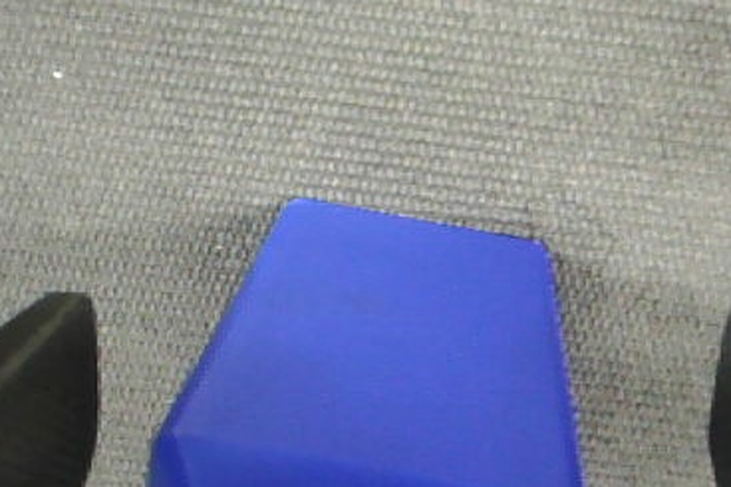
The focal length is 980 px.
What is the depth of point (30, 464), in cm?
9.7
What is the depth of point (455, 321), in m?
0.13
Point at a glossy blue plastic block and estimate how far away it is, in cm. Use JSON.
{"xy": [364, 464], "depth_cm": 10.1}
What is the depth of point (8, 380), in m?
0.09
